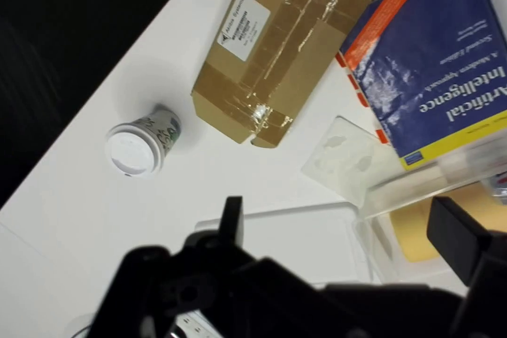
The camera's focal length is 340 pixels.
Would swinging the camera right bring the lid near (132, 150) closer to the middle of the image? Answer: No.
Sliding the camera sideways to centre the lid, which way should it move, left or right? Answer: Left.
